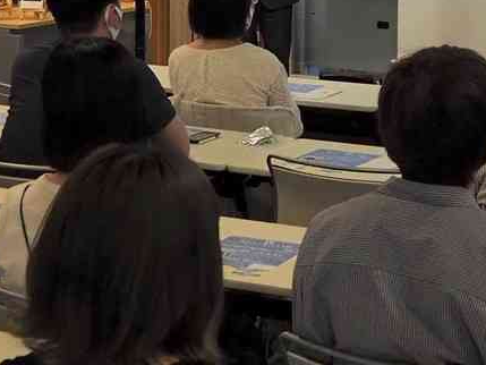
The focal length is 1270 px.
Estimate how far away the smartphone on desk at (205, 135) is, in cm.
403.1
